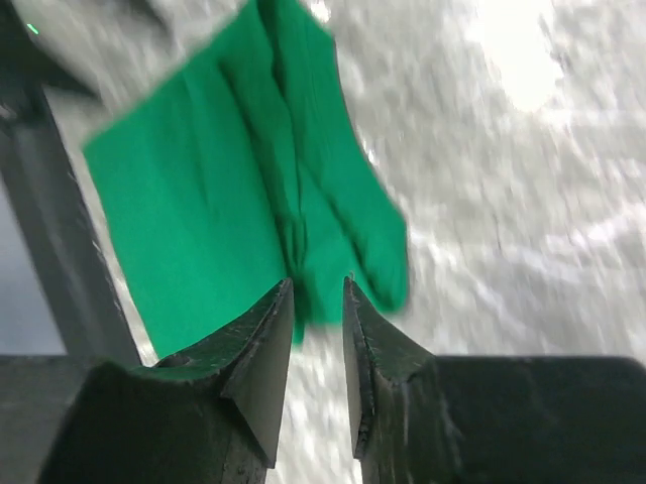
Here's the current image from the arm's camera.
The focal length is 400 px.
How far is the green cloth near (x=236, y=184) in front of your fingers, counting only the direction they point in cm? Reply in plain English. About 12.8 centimetres, forward only.
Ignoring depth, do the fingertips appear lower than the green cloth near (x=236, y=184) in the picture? Yes.
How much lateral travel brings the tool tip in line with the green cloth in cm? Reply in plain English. 6.3 centimetres left to line up with the green cloth.
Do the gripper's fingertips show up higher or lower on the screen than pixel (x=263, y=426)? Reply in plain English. The gripper's fingertips are higher in the picture.
